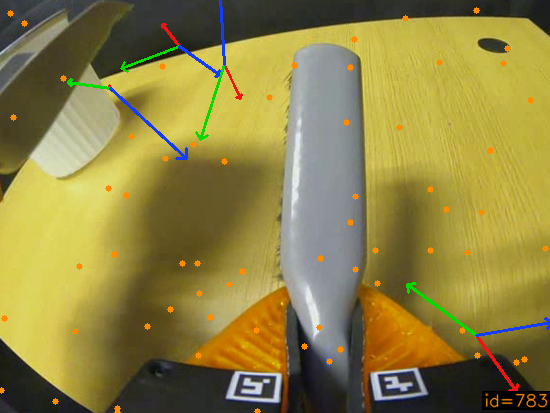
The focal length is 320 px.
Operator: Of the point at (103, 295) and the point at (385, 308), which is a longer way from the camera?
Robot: the point at (103, 295)
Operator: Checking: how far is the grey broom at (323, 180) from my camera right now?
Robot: roughly 0.119m
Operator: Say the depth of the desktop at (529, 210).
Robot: roughly 0.189m
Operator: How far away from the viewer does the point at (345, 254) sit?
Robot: roughly 0.112m
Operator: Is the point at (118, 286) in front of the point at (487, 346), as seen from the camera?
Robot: no
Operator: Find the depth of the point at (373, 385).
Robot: roughly 0.067m
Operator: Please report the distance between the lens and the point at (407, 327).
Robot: roughly 0.100m
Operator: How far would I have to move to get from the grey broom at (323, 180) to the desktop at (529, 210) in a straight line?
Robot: roughly 0.188m
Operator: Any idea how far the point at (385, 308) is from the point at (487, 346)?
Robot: roughly 0.111m
